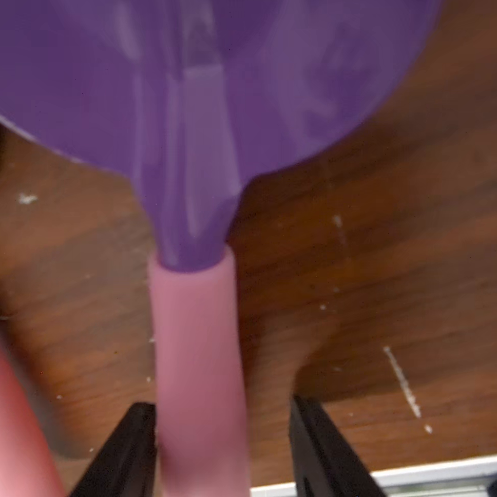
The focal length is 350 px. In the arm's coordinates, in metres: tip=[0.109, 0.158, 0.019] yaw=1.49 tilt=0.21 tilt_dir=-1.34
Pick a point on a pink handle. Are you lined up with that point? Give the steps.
Pink handle: pixel (193, 299)
Going straight down, the gripper lands at: (209, 422)
Gap right in the picture ≈ -0.003 m
Gap up in the picture ≈ 0.043 m
Picture right, in the arm's axes = (cos(yaw), sin(yaw)) = (cos(1.49), sin(1.49)) = (0.081, 0.997)
Picture up, in the arm's axes = (-sin(yaw), cos(yaw)) = (-0.997, 0.081)
Move = gap right × picture right + gap up × picture up = -0.003 × (0.081, 0.997) + 0.043 × (-0.997, 0.081) = (-0.043, 0.000) m
Goal = tip + move = (0.109, 0.158) + (-0.043, 0.000) = (0.066, 0.158) m
Distance to move = √((-0.043)² + 0.000²) = 0.043 m
Lined up (within 0.02 m)? 0.043 ≥ 0.02, so no
